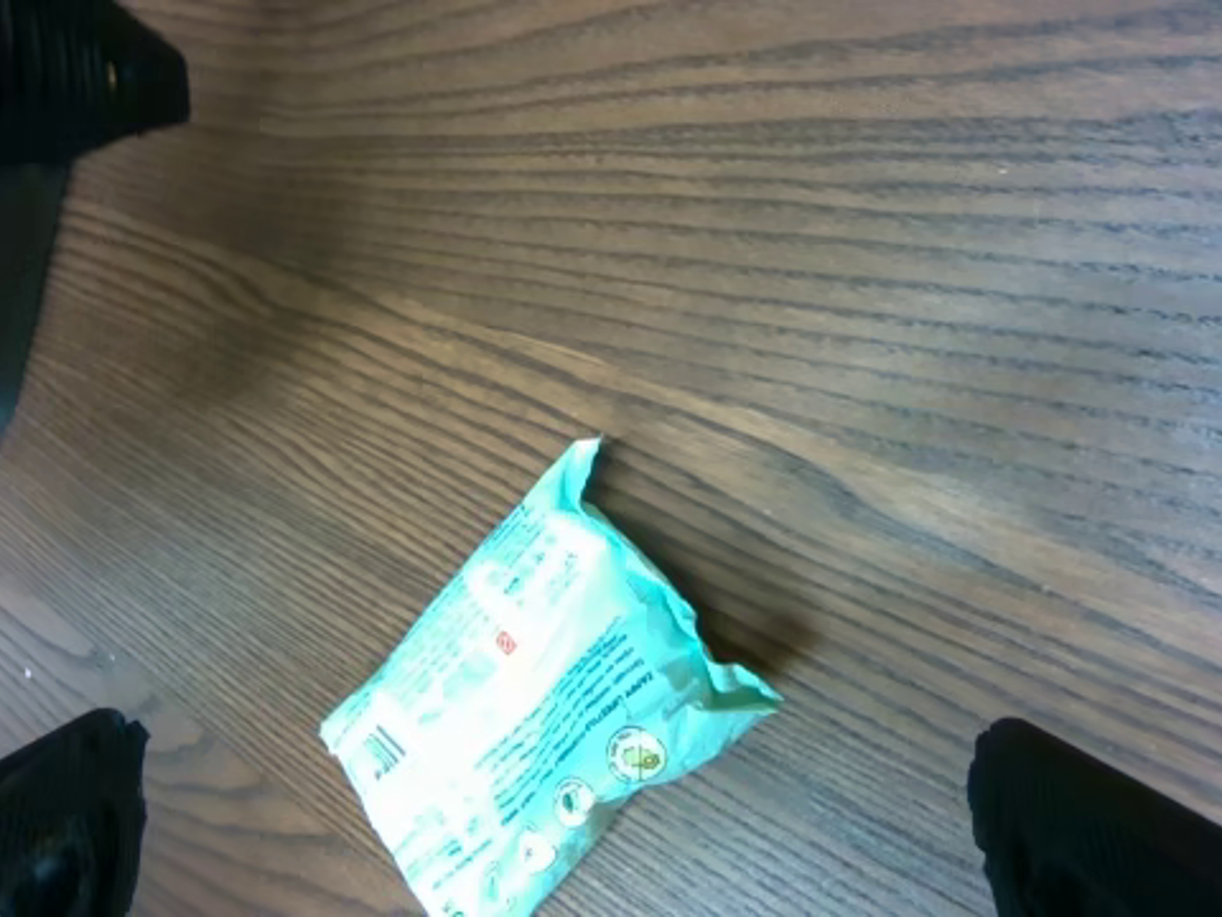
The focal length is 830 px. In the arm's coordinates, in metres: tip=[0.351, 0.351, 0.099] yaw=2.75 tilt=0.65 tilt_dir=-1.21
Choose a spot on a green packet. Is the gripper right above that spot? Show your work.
Green packet: pixel (548, 701)
Spot straight below the gripper: (794, 621)
Offset right in the image ≈ -0.046 m
Offset up in the image ≈ -0.017 m
Image right, in the arm's axes = (cos(yaw), sin(yaw)) = (cos(2.75), sin(2.75)) = (-0.924, 0.382)
Image up, in the arm's axes = (-sin(yaw), cos(yaw)) = (-0.382, -0.924)
Move = offset right × image right + offset up × image up = -0.046 × (-0.924, 0.382) + (-0.017) × (-0.382, -0.924) = (0.049, -0.002) m
New position = tip + move = (0.351, 0.351) + (0.049, -0.002) = (0.400, 0.349) m
Distance to move = √(0.049² + (-0.002)²) = 0.049 m
Lined up (within 0.02 m)? 0.049 ≥ 0.02, so no
